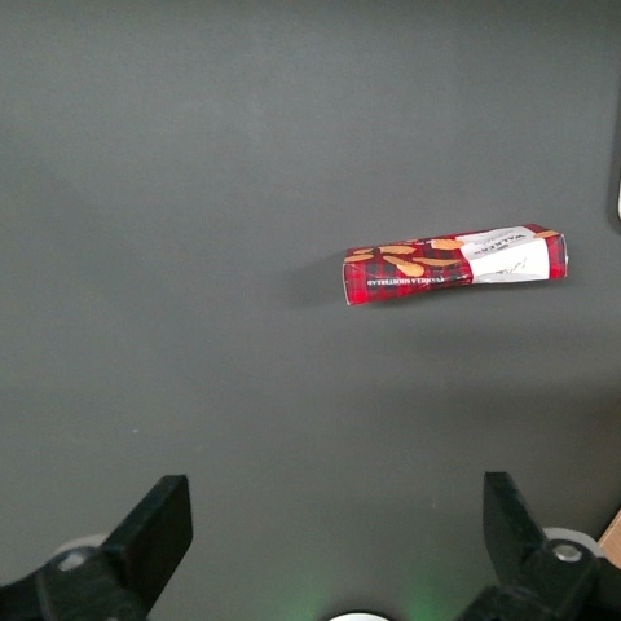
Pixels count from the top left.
**Question:** How much left-right adjustment before the fingers are lined up with the box at pixel (454, 261) (inches)?
**Answer:** right 3.8

**Question:** would 8 in of forward travel leave the gripper short of the box at pixel (454, 261)
**Answer:** yes

